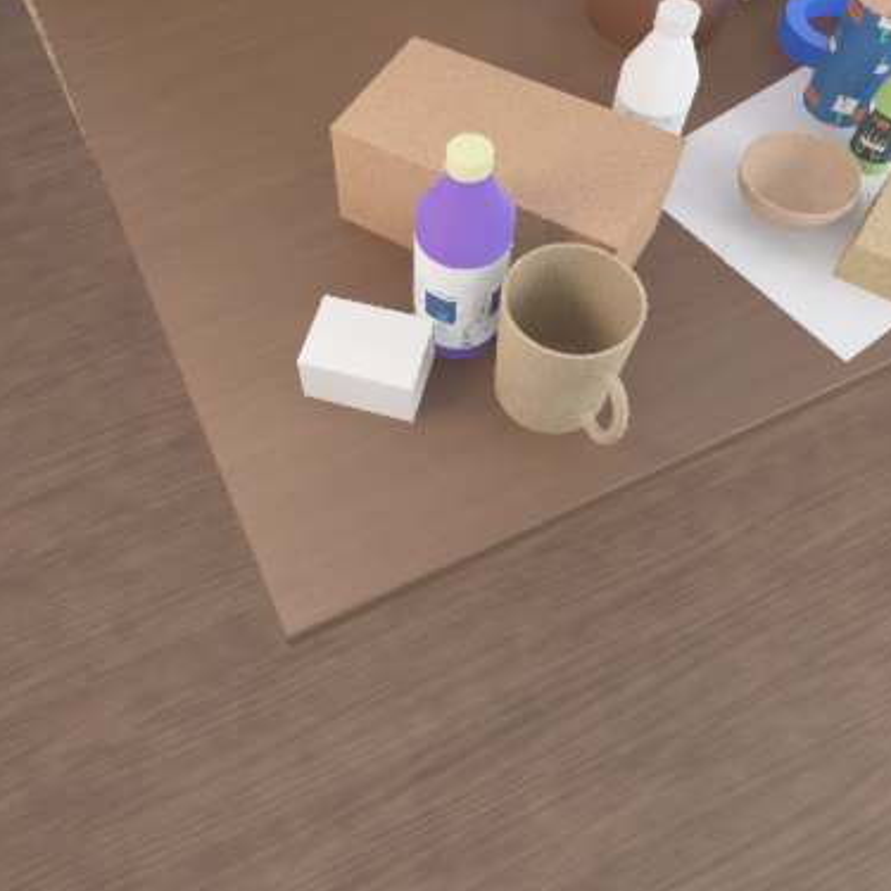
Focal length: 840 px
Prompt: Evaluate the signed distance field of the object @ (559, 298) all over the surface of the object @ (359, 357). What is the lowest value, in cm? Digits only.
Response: 4.9

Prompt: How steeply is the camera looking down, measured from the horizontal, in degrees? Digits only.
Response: 63

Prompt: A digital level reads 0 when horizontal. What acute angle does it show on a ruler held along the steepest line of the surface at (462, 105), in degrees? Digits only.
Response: 0

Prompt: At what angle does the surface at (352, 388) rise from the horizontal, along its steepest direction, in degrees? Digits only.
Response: 89

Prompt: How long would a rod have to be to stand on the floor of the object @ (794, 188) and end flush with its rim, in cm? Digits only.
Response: 3.9

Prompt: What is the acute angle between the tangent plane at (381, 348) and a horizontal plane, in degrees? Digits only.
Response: 0

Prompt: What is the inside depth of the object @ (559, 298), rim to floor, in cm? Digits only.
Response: 11.2

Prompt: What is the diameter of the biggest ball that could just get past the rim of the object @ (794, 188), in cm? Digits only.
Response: 9.5

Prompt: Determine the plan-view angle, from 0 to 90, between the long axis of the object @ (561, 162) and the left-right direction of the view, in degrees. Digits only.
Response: 30

